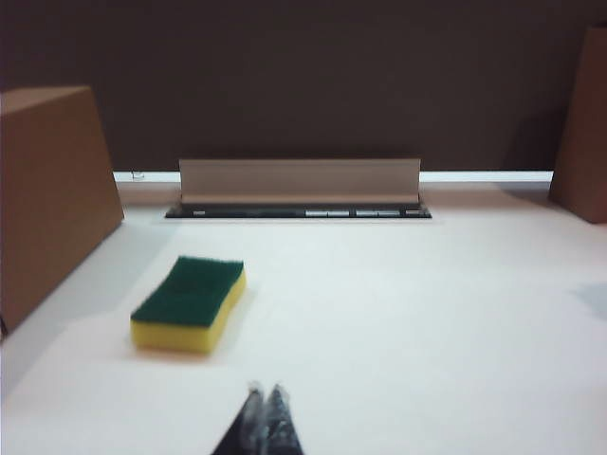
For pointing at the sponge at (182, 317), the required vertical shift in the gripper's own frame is down.
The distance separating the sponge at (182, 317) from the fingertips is 11.1 in.
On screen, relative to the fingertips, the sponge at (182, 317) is higher.
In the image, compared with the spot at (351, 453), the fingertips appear higher.
